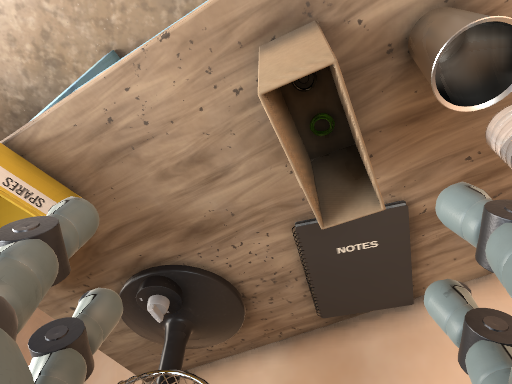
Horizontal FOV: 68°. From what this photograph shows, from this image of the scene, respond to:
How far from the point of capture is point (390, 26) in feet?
1.210

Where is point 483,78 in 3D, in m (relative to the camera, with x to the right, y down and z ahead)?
(0.204, -0.102, 0.337)

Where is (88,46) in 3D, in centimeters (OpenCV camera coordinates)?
(-49.5, -43.0, 111.3)

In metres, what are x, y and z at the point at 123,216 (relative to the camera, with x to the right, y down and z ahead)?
(-0.182, 0.034, 0.518)

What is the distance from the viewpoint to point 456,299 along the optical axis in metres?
0.125

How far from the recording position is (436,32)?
31.7 centimetres

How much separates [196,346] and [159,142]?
0.399 meters

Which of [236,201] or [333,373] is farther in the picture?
[333,373]

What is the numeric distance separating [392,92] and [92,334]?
38.2 centimetres

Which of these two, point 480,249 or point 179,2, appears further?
point 179,2

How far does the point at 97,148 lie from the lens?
1.492 ft

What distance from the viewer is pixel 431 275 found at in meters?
0.579

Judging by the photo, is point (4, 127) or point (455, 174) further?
point (4, 127)

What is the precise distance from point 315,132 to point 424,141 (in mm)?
132

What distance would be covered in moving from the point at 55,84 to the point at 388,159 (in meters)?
1.114

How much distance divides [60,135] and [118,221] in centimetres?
13.9

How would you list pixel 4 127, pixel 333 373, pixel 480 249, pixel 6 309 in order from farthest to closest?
pixel 4 127, pixel 333 373, pixel 480 249, pixel 6 309

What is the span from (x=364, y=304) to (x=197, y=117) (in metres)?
0.399

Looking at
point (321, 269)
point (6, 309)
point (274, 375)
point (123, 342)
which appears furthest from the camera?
point (123, 342)

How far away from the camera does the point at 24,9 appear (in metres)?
1.056

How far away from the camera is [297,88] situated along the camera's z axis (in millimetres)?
397

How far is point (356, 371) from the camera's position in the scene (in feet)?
1.895

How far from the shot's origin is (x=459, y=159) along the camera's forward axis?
457 mm
